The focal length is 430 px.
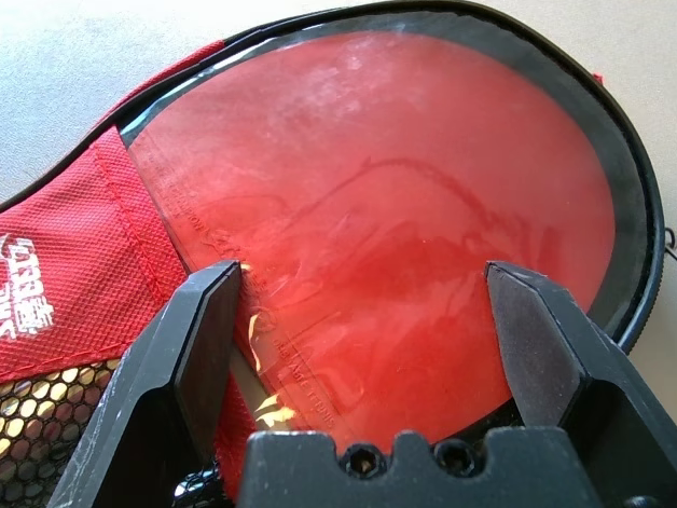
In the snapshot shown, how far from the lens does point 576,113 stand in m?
0.169

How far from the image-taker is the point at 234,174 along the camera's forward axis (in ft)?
0.472

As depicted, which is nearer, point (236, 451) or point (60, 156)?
point (236, 451)

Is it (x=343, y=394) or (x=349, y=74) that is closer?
(x=343, y=394)

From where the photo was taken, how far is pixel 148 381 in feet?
0.248

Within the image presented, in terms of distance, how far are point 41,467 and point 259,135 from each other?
0.381 feet

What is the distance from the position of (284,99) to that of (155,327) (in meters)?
0.104

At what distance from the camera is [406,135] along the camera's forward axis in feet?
0.521

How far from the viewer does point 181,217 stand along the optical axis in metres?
0.135

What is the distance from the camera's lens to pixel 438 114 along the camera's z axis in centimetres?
16.5

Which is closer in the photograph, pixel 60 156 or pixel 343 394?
pixel 343 394

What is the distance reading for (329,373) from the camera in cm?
11.7

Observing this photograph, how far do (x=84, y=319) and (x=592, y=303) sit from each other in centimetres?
14.8

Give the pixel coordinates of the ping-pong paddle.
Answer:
[390, 200]

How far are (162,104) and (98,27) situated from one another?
0.076 metres

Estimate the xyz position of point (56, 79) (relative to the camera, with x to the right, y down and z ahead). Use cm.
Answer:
(-12.0, -7.4, 17.6)

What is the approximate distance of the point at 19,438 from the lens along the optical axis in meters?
0.103

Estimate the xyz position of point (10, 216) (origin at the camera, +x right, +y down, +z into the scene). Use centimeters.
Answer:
(-10.4, -1.2, 13.2)
